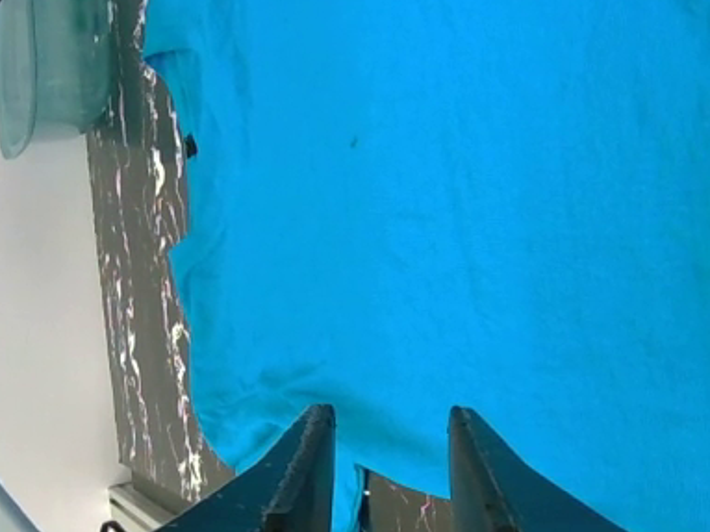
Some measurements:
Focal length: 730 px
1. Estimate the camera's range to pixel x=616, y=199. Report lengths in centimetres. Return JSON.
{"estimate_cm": 23.7}
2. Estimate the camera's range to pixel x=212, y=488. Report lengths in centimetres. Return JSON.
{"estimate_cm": 58.6}
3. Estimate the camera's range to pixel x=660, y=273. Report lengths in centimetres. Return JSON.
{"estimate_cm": 22.4}
